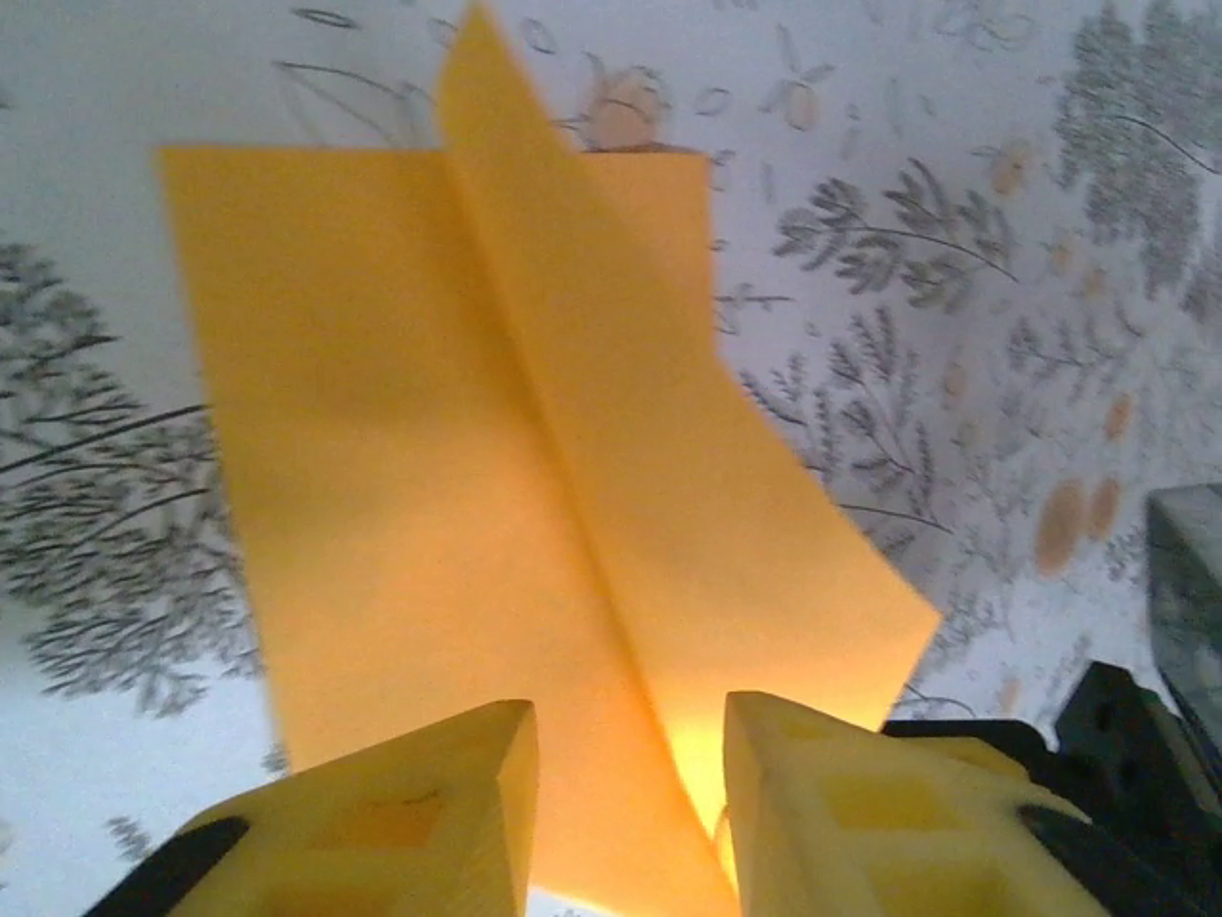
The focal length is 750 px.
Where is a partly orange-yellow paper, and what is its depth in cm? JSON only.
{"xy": [506, 482], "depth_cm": 13.4}
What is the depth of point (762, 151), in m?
0.156
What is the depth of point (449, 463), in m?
0.126
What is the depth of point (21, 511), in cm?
9.3
